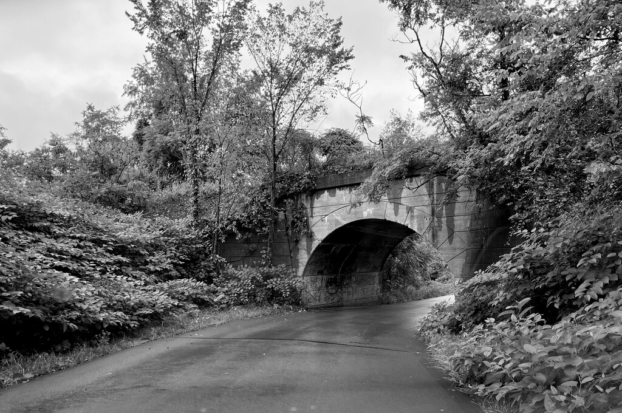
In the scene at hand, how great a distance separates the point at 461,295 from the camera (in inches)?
254

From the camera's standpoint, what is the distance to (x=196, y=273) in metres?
11.1

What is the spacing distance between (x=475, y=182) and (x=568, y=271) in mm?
3801

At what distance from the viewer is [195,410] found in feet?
11.4

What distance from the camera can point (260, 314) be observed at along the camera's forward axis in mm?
9930

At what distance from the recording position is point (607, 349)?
2961mm

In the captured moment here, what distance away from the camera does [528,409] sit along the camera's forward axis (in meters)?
2.88

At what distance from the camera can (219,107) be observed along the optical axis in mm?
12234

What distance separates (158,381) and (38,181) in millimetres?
14546

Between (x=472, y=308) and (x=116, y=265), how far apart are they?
660cm

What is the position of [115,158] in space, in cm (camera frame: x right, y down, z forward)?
(-732, -179, 1623)

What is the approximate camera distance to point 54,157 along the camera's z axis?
18.0 meters

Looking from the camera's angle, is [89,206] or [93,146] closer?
[89,206]

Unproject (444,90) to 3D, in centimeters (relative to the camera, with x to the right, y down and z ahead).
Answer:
(252, -220, 817)

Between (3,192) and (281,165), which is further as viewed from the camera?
(281,165)

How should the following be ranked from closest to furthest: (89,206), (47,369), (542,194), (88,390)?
(88,390)
(47,369)
(542,194)
(89,206)

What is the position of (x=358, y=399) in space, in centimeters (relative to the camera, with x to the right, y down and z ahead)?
(41, 168, 377)

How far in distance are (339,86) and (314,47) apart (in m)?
1.24

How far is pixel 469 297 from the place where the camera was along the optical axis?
19.8 ft

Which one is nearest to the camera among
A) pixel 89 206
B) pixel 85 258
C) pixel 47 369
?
pixel 47 369

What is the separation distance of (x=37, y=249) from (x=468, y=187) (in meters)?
7.41

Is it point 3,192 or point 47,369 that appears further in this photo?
point 3,192

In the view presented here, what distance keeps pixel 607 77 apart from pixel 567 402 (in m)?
2.74
